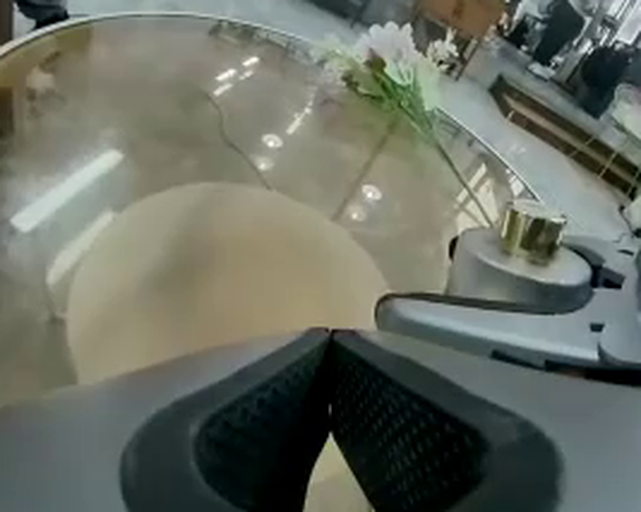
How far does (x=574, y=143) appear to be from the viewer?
2433mm

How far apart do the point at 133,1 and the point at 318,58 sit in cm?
155.6

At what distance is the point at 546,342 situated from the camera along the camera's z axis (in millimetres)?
118

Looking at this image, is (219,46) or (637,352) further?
(219,46)

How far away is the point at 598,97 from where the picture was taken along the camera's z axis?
294.2 cm

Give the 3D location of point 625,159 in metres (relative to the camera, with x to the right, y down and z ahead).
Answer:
(2.763, -0.701, 2.613)

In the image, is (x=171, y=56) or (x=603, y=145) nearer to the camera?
(x=171, y=56)

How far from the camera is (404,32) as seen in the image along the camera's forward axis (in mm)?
358

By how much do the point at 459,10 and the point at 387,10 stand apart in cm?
66.3

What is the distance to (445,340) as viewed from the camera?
143 mm

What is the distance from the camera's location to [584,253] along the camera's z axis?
0.172 metres

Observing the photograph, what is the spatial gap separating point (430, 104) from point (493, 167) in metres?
0.147

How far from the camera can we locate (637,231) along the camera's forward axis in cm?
199.9

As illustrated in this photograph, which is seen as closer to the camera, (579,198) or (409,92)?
(409,92)

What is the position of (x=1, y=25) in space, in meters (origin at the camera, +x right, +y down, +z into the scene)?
(-0.611, -0.383, 0.454)

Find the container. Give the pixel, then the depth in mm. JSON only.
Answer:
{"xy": [531, 253], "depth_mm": 165}

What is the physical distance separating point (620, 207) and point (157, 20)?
119.42 inches

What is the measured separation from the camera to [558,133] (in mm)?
2396
